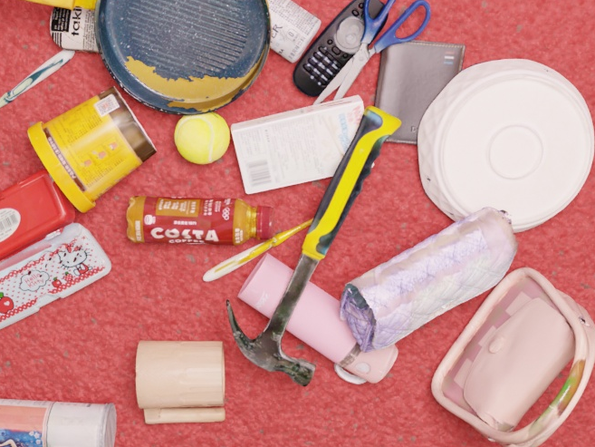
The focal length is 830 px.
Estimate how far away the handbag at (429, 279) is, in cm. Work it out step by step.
Edges: (346, 323), (513, 229)
Real span ≈ 21.4 cm
Span in pixels = sqrt((513 - 346)^2 + (323 - 229)^2) = 192 px
Distance from the camera = focal length * real span / span in pixels = 830 * 21.4 / 192 = 92.5 cm
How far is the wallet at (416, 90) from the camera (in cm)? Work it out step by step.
Edges: (416, 41), (416, 144)
Real span ≈ 12.1 cm
Span in pixels = 144 - 41 = 103 px
Distance from the camera = focal length * real span / span in pixels = 830 * 12.1 / 103 = 97.5 cm
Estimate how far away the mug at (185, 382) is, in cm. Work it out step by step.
Edges: (134, 382), (225, 382)
Real span ≈ 11.2 cm
Span in pixels = 225 - 134 = 91 px
Distance from the camera = focal length * real span / span in pixels = 830 * 11.2 / 91 = 102.2 cm
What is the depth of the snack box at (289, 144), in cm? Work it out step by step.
Edges: (231, 137), (364, 107)
Real span ≈ 16.2 cm
Span in pixels = sqrt((364 - 231)^2 + (137 - 107)^2) = 136 px
Distance from the camera = focal length * real span / span in pixels = 830 * 16.2 / 136 = 98.9 cm
